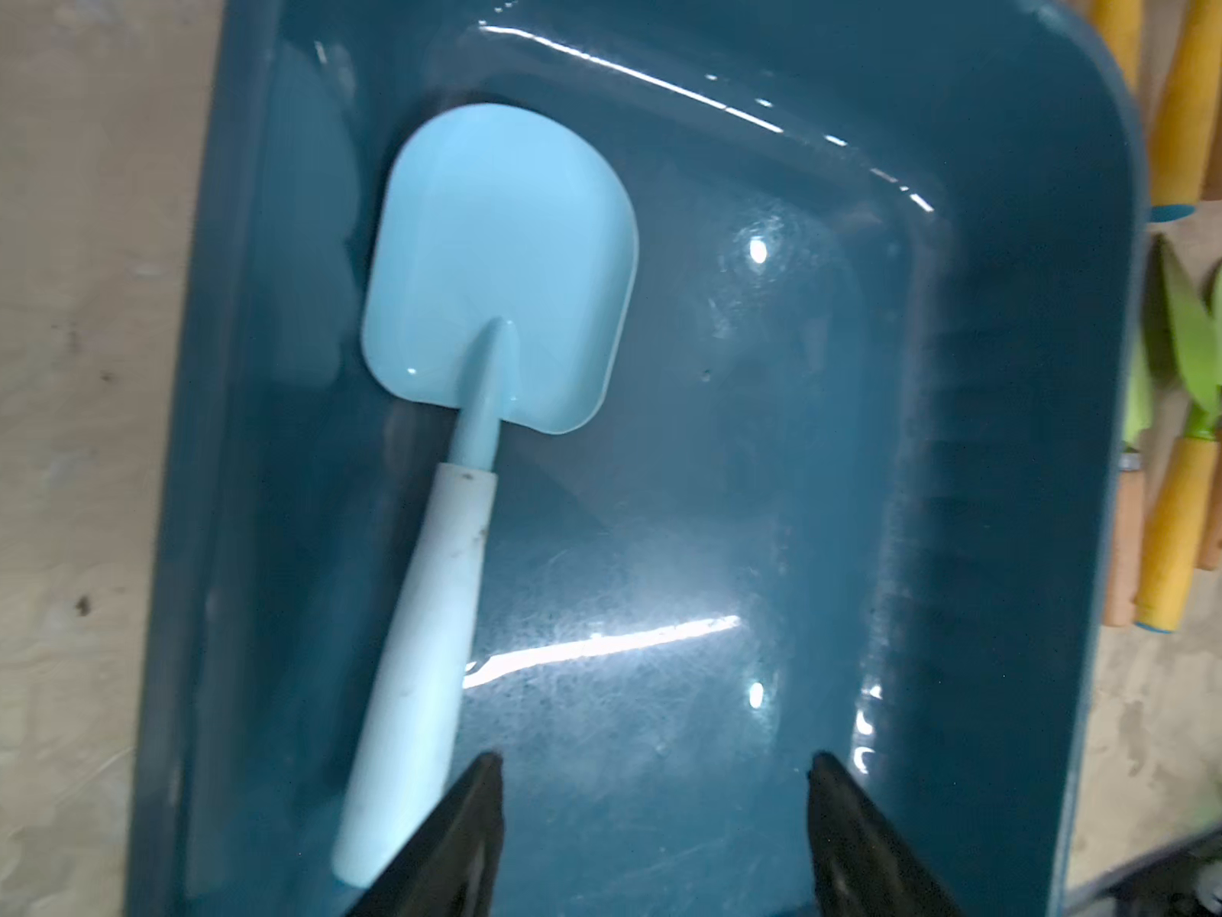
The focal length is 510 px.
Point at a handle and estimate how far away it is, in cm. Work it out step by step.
Pixel: (404, 756)
Opposite edges: (378, 667), (462, 689)
Size in pixels = √((462 − 378)² + (689 − 667)²) = 87 px
Actual size ≈ 2.2 cm
Distance from the camera = focal length × actual size / size in pixels = 510 × 2.2 / 87 = 12.9 cm
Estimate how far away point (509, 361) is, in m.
0.15
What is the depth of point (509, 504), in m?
0.17
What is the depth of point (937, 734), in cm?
20.9
